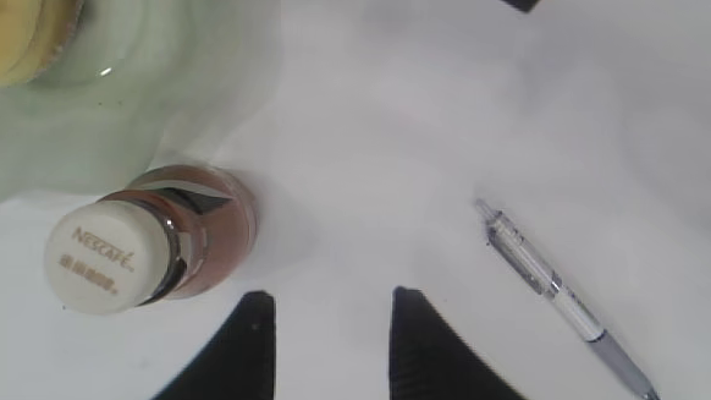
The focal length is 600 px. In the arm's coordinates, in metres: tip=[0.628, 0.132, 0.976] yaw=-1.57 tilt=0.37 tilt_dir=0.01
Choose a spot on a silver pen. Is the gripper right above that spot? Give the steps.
Silver pen: at (506, 239)
Where the gripper would land: (327, 236)
Offset right in the image ≈ 0.097 m
Offset up in the image ≈ 0.000 m
Image right, in the arm's axes = (cos(yaw), sin(yaw)) = (cos(-1.57), sin(-1.57)) = (0.001, -1.000)
Image up, in the arm's axes = (-sin(yaw), cos(yaw)) = (1.000, 0.001)
Move = offset right × image right + offset up × image up = 0.097 × (0.001, -1.000) + 0.000 × (1.000, 0.001) = (0.000, -0.097) m
Goal = tip + move = (0.628, 0.132) + (0.000, -0.097) = (0.628, 0.035) m
Distance to move = √(0.000² + (-0.097)²) = 0.097 m
Lined up (within 0.02 m)? 0.097 ≥ 0.02, so no
